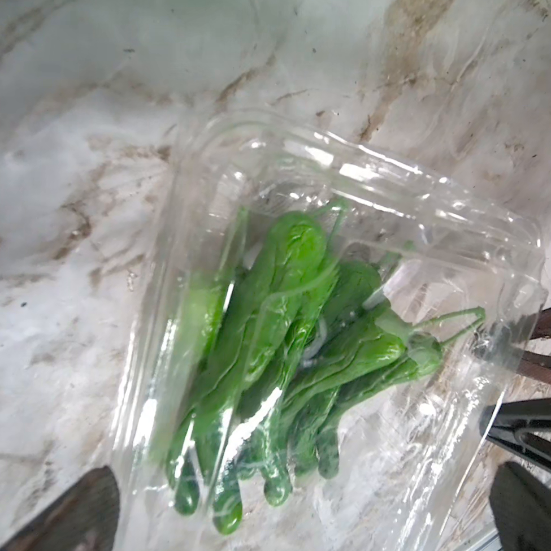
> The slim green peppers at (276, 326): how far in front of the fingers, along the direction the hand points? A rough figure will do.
5 cm
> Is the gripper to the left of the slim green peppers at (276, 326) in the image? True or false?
false
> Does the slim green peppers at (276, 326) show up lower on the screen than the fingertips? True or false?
false
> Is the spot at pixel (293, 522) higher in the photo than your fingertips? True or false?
false
